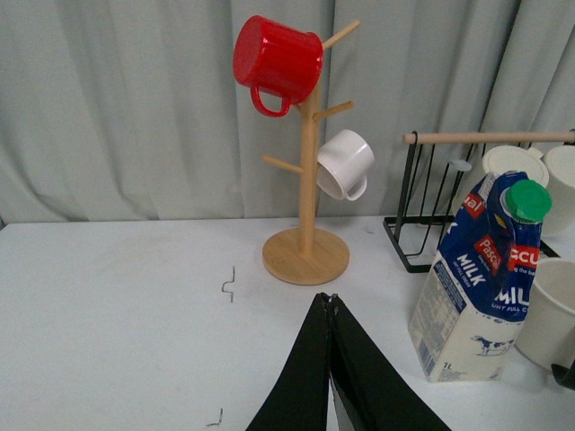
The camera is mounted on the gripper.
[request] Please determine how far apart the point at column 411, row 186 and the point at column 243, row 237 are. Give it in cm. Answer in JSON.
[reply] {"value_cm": 27.2}
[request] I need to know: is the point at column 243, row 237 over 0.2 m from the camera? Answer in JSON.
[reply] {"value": true}
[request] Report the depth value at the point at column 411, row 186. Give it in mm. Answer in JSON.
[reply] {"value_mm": 545}
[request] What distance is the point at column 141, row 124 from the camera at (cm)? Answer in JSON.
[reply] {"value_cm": 48.2}
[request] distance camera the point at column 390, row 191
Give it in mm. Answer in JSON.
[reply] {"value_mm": 589}
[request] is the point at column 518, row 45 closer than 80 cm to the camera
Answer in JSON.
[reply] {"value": true}
